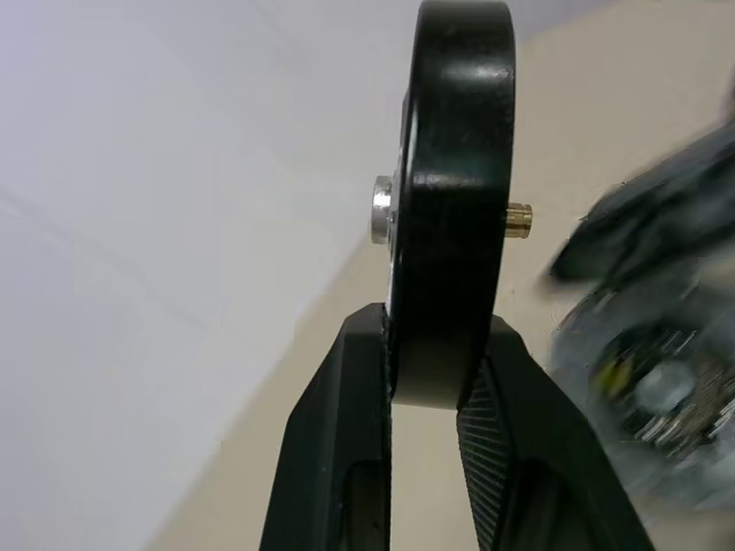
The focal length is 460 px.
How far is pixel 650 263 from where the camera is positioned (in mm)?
137

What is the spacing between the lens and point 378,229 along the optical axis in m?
0.09

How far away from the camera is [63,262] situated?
0.54 meters

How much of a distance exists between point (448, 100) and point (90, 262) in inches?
23.80

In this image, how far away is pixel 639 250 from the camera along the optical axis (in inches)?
5.34

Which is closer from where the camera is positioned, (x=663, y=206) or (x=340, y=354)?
(x=340, y=354)

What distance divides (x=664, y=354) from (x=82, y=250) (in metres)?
0.60

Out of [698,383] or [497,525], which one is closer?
[497,525]

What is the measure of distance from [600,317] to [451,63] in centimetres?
14.3

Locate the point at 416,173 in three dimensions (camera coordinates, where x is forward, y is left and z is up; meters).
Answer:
(0.064, -0.007, 0.015)

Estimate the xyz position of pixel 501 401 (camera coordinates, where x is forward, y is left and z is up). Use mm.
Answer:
(64, -19, -18)

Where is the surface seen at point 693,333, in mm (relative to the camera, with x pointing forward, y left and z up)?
(170, -124, -21)

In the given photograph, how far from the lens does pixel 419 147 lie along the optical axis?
0.07 metres

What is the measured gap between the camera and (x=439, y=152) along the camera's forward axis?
0.211 feet

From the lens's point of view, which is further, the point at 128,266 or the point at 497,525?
the point at 128,266

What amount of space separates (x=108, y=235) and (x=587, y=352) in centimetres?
56.5

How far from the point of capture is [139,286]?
0.58m

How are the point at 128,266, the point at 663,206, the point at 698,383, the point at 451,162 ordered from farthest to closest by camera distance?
the point at 128,266 > the point at 698,383 > the point at 663,206 > the point at 451,162

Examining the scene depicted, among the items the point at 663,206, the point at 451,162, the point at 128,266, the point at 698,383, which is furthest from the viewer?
the point at 128,266

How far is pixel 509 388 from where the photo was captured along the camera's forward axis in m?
0.07

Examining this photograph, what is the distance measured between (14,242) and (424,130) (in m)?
0.62

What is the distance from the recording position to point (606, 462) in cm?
6.0

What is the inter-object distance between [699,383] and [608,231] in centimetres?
8.2
